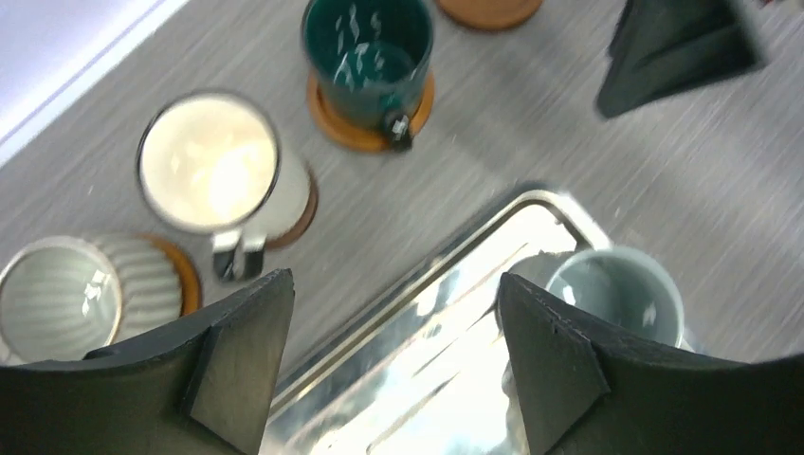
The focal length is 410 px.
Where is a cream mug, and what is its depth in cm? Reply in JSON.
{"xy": [227, 185], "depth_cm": 25.2}
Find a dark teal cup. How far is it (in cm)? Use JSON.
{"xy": [367, 37], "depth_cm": 33.0}
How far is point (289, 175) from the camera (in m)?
0.274
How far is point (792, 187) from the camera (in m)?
0.350
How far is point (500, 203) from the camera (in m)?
0.348
